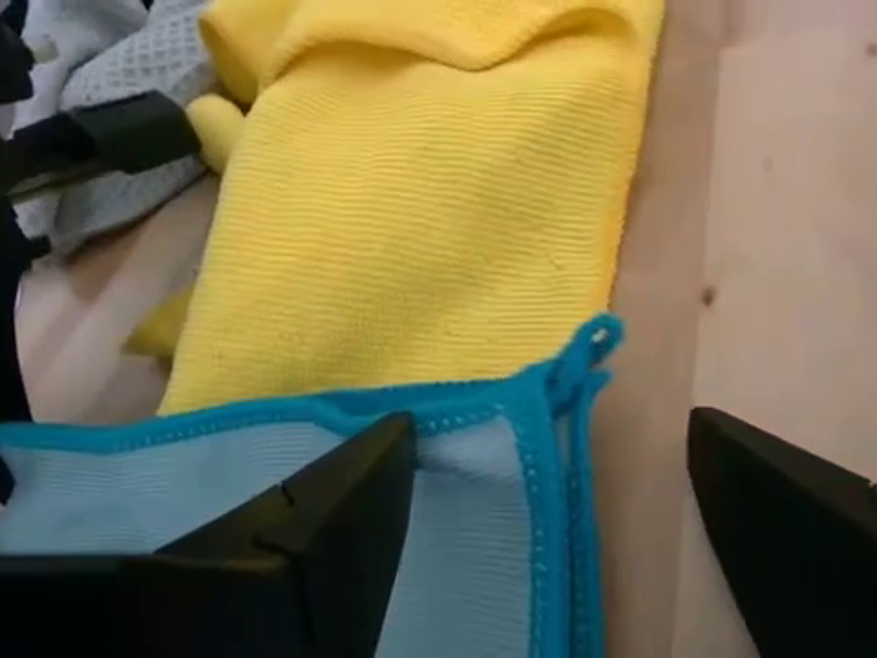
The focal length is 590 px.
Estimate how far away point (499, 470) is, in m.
0.101
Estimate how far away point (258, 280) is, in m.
0.133
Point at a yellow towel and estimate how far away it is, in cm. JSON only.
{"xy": [410, 264], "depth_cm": 13.1}
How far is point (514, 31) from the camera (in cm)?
14.4
